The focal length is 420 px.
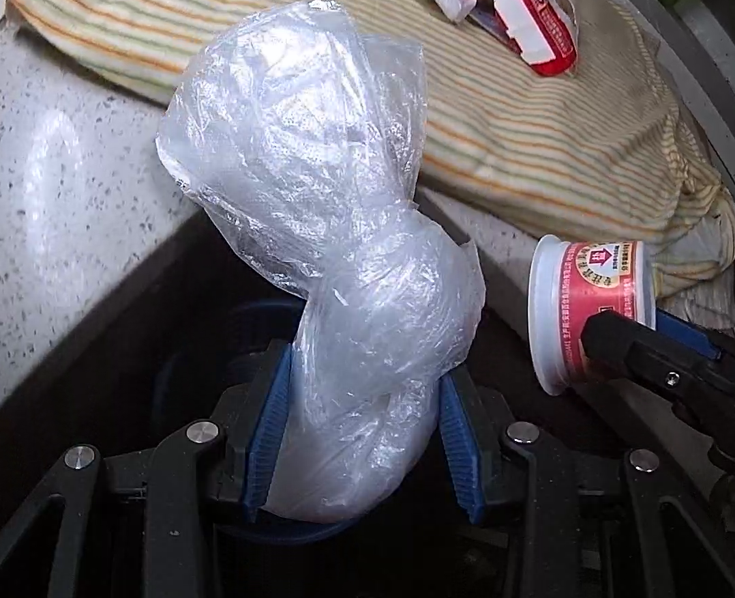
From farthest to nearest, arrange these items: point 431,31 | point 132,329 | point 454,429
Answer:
point 431,31 > point 132,329 > point 454,429

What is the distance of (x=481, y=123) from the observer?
0.20 meters

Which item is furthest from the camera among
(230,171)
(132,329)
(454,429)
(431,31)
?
(431,31)

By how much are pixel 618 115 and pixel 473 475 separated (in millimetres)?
319

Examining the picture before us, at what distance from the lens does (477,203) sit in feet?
0.66

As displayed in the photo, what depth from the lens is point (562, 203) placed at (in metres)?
0.20

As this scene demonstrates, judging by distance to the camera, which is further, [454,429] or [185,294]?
[185,294]

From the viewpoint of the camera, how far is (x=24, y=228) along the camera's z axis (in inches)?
4.67

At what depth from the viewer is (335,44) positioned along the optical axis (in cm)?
10.8

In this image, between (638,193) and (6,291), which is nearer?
(6,291)

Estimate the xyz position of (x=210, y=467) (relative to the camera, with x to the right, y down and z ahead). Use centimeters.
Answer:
(-2.8, 3.2, 6.9)

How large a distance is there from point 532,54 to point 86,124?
27.5 centimetres

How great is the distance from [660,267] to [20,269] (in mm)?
337

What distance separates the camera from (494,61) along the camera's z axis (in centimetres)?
23.4

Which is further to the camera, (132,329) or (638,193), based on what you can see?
(638,193)

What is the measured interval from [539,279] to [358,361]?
84mm

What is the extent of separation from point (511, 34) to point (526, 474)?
276 millimetres

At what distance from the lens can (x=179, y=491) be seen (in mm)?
58

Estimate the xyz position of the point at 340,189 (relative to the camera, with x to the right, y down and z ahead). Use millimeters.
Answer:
(-7, -28, 105)

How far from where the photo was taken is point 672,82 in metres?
0.41

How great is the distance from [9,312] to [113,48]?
116 millimetres

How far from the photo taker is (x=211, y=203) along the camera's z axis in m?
0.12

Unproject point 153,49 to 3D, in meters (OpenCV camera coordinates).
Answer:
(-0.091, -0.102, 0.137)
